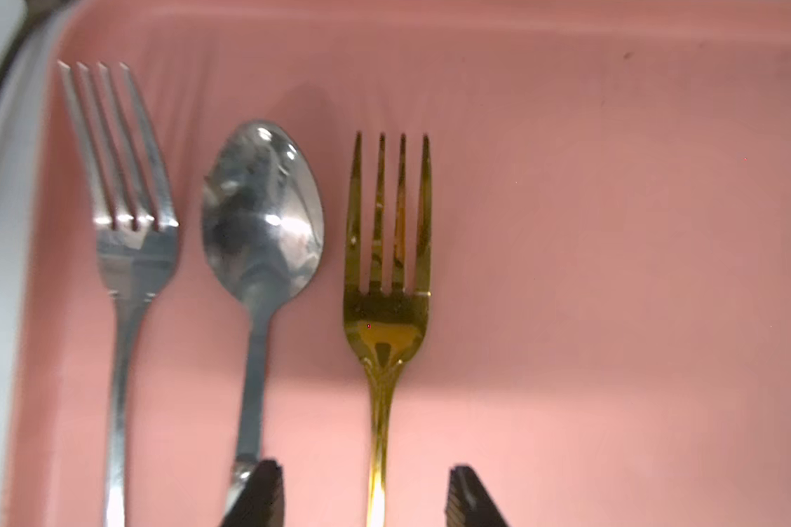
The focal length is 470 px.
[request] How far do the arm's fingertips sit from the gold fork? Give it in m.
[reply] Around 0.055 m.
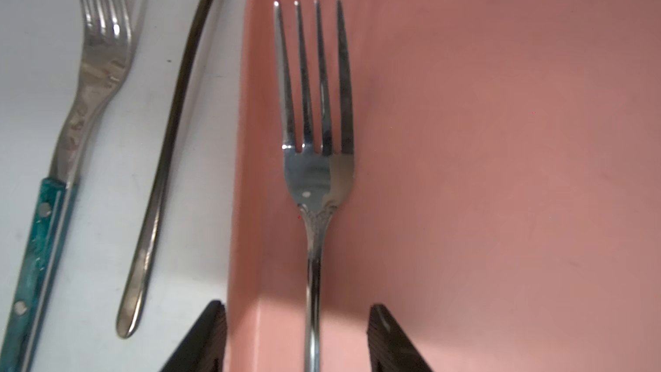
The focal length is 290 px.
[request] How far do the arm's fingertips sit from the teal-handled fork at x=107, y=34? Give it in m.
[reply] Around 0.134 m.
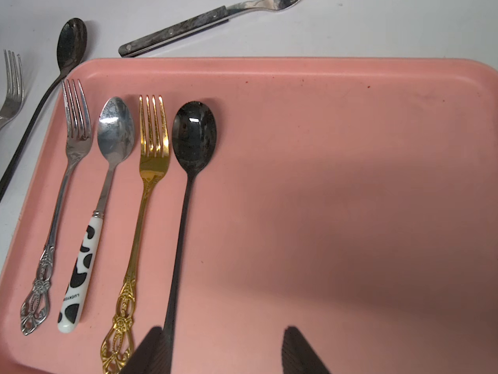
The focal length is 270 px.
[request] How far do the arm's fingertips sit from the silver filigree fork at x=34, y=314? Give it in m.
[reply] Around 0.201 m.
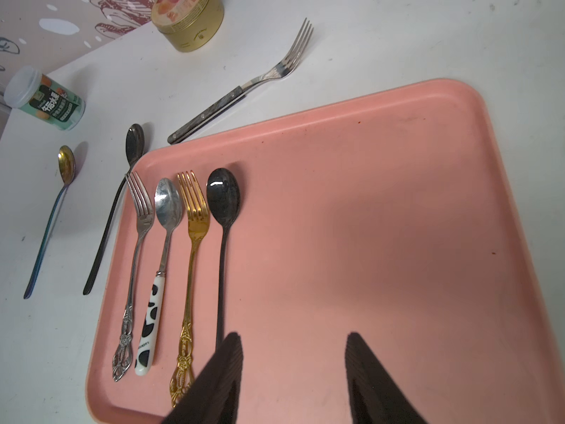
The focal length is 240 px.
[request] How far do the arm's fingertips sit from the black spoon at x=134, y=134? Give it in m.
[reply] Around 0.340 m.
